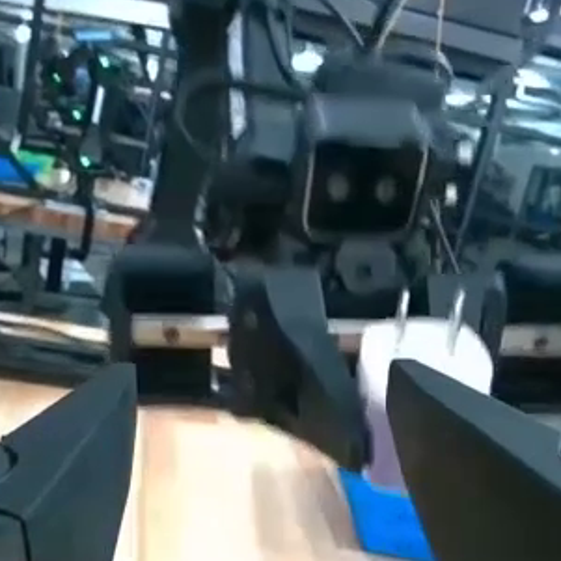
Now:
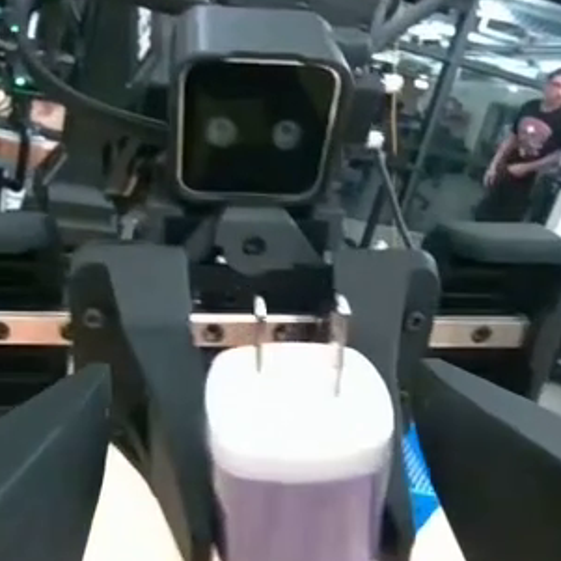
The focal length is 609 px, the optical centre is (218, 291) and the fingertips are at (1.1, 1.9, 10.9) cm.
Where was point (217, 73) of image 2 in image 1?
[334, 147]
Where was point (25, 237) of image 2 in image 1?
[192, 264]
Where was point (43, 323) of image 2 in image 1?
[202, 331]
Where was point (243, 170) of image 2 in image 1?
[353, 215]
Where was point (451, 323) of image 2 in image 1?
[516, 333]
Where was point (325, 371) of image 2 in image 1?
[443, 332]
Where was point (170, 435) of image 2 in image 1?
[323, 389]
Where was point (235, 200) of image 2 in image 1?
[349, 238]
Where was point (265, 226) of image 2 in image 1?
[372, 257]
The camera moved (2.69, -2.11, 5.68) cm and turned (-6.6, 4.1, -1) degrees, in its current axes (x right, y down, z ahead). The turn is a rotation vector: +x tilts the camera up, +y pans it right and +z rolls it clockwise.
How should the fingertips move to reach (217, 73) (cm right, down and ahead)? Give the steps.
In image 1: (334, 147)
Lens distortion: small
With the camera's turn undone = (334, 147) rotated by (6.6, -4.1, 1) degrees = (296, 74)
Shift in x = 296 - 217 = 79 px
Pixels from centre = 296 - 218 = 78 px
Depth = (focal length * move right - pixels from centre * move ahead) / shift = (609 * 2.69 - 78 * 5.68) / 79 = (1638.21 - 443.04) / 79 = 1195.17 / 79 = 15.1 cm
Right of the camera = (x - centre x) * depth / focal length = (217 - 218) * 15.1 / 609 = 0.0 cm
Down from the camera = (y - centre y) * depth / focal length = (73 - 291) * 15.1 / 609 = -5.4 cm
Offset = (right, down, depth) - fingertips = (0.0, -5.4, 15.1) - (1.1, 1.9, 10.9) = (-1.1, -7.3, 4.2) cm
Between the fingers? no
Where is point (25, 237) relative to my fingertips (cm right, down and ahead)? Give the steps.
In image 1: (192, 264)
Lens distortion: small
With the camera's turn undone = (192, 264) rotated by (6.6, -4.1, 1) degrees = (149, 192)
Shift in x = 149 - 25 = 124 px
Pixels from centre = 149 - 218 = -69 px
Depth = (focal length * move right - pixels from centre * move ahead) / shift = (609 * 2.69 - (-69) * 5.68) / 124 = (1638.21 - (-391.92)) / 124 = 2030.13 / 124 = 16.4 cm
Right of the camera = (x - centre x) * depth / focal length = (25 - 218) * 16.4 / 609 = -5.2 cm
Down from the camera = (y - centre y) * depth / focal length = (237 - 291) * 16.4 / 609 = -1.5 cm
Offset = (right, down, depth) - fingertips = (-5.2, -1.5, 16.4) - (1.1, 1.9, 10.9) = (-6.3, -3.4, 5.5) cm
Between the fingers? no
